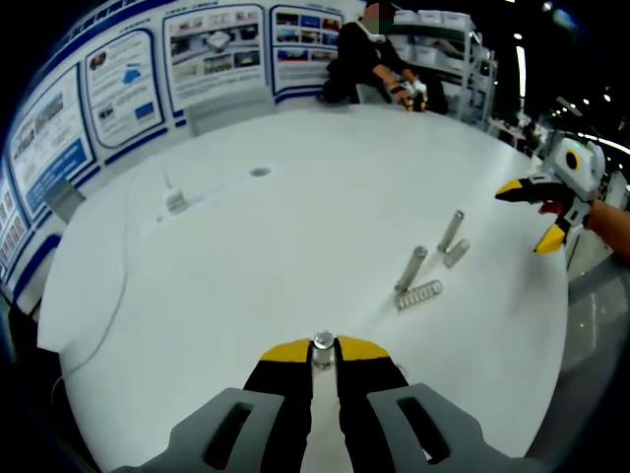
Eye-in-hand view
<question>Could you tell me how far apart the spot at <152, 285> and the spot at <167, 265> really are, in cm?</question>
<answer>Somewhere around 3.5 cm.</answer>
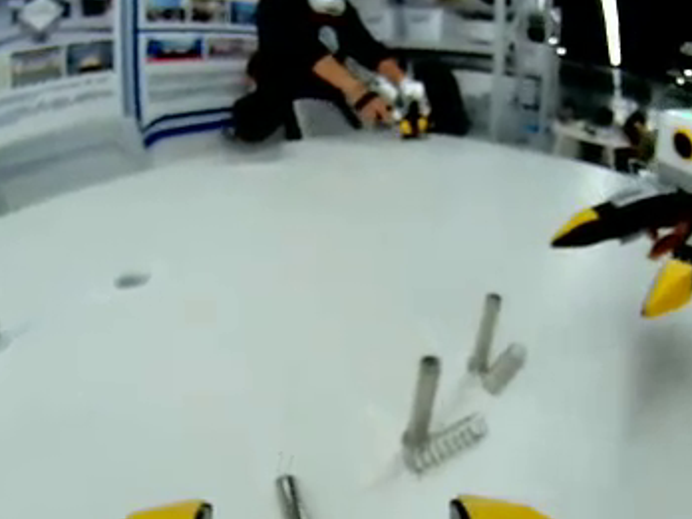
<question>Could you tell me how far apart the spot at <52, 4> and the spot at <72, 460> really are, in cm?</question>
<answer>Somewhere around 211.6 cm.</answer>
